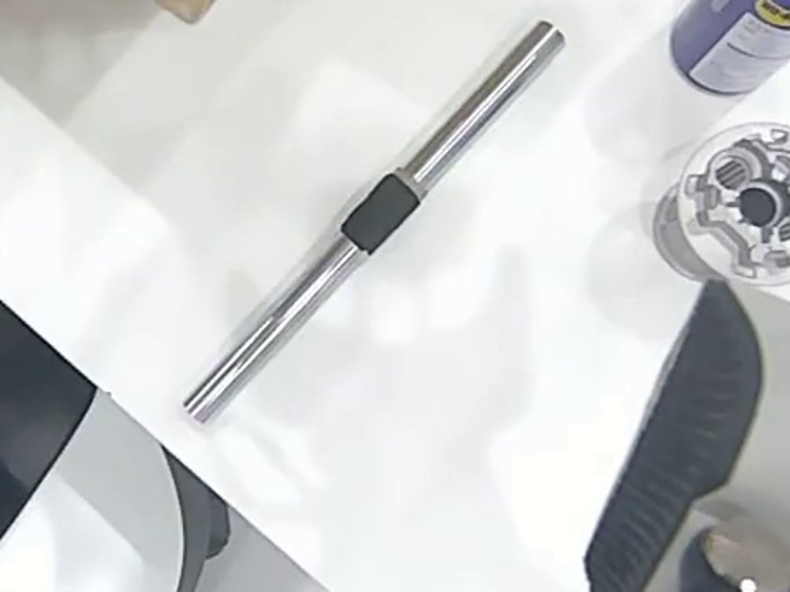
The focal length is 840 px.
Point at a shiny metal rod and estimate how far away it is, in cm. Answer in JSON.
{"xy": [399, 192], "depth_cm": 35.3}
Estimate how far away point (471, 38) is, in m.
0.370
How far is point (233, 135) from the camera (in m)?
0.383
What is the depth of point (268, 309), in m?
0.371
